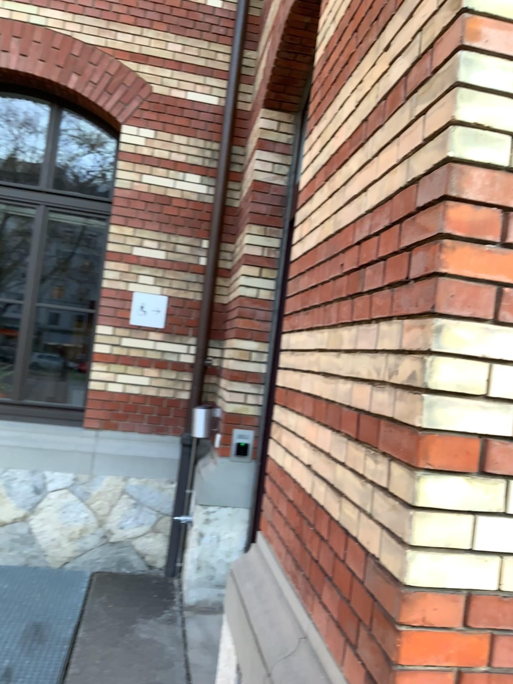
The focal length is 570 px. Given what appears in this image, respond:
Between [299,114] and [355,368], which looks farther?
[299,114]

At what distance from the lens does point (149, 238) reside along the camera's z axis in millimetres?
4422

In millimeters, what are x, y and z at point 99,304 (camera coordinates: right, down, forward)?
(-1204, -230, 4387)

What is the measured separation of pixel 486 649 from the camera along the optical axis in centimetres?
104

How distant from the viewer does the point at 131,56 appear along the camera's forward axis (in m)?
4.41

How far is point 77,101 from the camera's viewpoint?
14.4 feet

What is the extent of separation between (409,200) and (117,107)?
3794 millimetres

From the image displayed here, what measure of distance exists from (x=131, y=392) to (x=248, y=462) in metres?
1.19

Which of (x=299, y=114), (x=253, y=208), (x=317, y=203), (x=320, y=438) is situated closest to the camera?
(x=320, y=438)

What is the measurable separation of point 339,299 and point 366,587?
764mm

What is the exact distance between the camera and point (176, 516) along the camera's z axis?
4273 mm

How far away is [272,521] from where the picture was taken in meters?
2.07

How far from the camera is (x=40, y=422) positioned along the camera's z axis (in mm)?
4262

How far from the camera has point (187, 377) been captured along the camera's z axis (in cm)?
444

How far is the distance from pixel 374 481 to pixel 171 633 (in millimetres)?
2613

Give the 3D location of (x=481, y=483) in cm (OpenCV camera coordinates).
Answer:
(41, 27, 105)

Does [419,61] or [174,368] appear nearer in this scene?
[419,61]

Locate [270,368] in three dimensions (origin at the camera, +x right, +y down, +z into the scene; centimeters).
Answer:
(8, 20, 335)

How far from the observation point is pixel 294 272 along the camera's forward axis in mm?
2211

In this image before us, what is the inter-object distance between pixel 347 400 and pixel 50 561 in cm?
350

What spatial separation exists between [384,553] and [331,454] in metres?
0.40

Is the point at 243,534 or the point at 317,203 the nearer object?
the point at 317,203

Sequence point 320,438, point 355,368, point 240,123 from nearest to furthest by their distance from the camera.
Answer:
point 355,368, point 320,438, point 240,123
